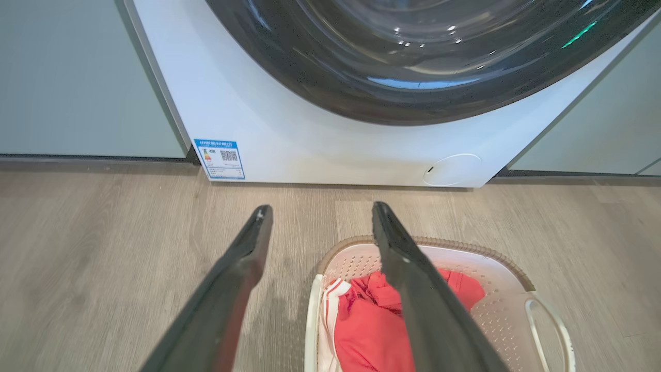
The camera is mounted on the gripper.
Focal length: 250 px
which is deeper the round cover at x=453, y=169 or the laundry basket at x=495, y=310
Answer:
The round cover lies farther out.
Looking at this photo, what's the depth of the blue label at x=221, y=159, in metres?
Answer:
Close to 0.454 m.
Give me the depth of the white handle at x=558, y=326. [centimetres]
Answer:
Somewhere near 28.3 cm.
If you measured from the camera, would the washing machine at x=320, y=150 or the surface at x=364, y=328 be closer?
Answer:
Pretty sure it's the surface at x=364, y=328.
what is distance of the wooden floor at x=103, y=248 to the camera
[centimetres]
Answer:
The depth is 43.8 cm.
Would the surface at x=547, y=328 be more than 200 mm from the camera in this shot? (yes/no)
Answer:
Yes.
